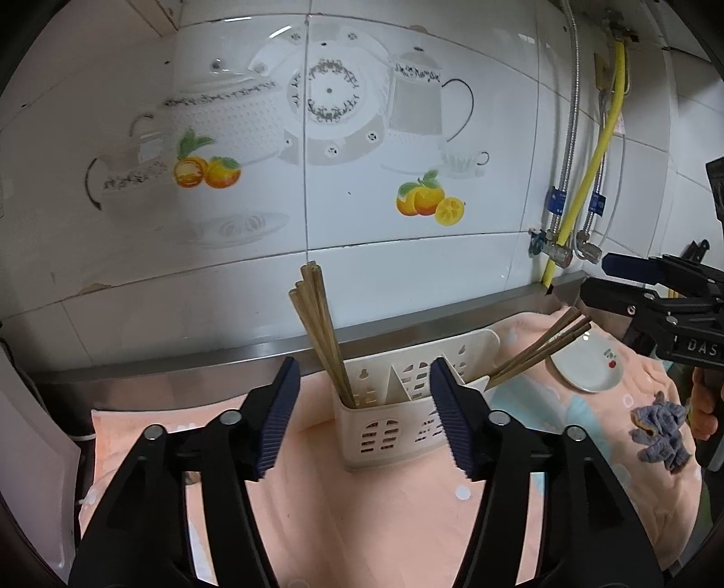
The estimated depth of the white dish at 586,367 from the camera is 16.0 inches.
The estimated depth of the cream plastic utensil holder at 398,421 from the camera is 9.4 inches.
The estimated depth of pixel 323,56 from the camera is 7.3 inches.
The estimated depth of pixel 141,269 from the camera is 8.6 inches.
The estimated depth of pixel 383,300 from the camera is 14.0 inches.
The estimated depth of pixel 381,413 from the camera is 8.8 inches.
